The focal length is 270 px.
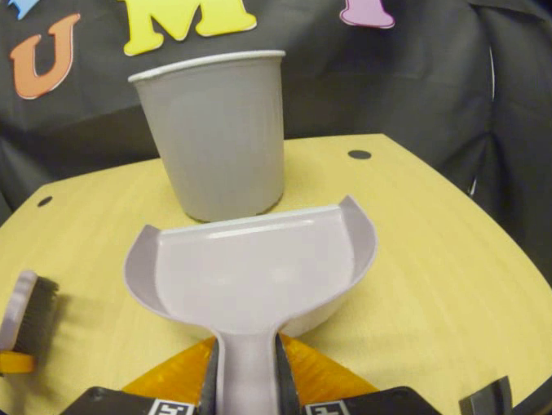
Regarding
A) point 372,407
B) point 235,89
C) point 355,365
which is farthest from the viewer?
point 235,89

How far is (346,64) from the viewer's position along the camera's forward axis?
1.853 feet

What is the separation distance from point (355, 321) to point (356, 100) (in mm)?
604

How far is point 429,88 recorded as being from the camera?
0.598 meters

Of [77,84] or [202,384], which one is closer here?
[202,384]

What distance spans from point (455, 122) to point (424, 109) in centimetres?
13.3

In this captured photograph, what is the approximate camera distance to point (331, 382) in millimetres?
84

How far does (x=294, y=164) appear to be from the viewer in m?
0.558

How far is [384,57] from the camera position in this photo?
0.550 meters

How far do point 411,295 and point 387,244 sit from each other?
9.5 cm

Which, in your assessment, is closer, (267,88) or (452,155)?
(267,88)

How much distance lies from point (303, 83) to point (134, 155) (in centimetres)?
49.8

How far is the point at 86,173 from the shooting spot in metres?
0.685

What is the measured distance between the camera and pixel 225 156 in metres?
0.325

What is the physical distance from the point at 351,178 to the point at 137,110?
548 millimetres

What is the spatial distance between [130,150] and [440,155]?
92.7 cm

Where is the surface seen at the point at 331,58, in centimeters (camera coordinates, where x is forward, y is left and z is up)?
(55.5, -14.4, 41.5)

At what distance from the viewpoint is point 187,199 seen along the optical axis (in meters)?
0.377

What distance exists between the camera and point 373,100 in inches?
24.67

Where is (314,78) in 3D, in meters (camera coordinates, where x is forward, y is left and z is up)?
(0.589, -0.101, 0.359)

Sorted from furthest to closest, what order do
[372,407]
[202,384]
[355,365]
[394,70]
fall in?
1. [394,70]
2. [355,365]
3. [202,384]
4. [372,407]

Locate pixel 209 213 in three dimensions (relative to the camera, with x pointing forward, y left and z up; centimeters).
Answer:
(37.9, 9.5, -0.8)

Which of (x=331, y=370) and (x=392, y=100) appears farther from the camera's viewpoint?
(x=392, y=100)
